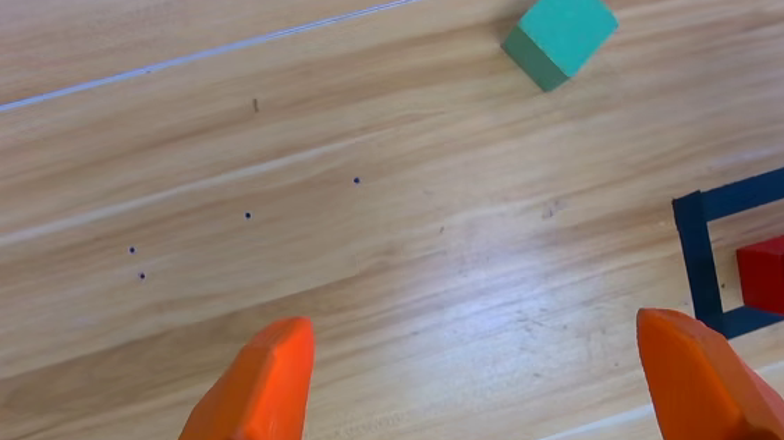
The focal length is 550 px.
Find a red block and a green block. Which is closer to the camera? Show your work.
Red block: at (765, 263), depth ~ 33.5 cm
Green block: at (570, 21), depth ~ 28.5 cm
Comparison: 28.5 < 33.5
Answer: green block
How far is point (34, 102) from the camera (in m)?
0.30
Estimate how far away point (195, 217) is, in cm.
31.8
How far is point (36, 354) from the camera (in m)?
0.32
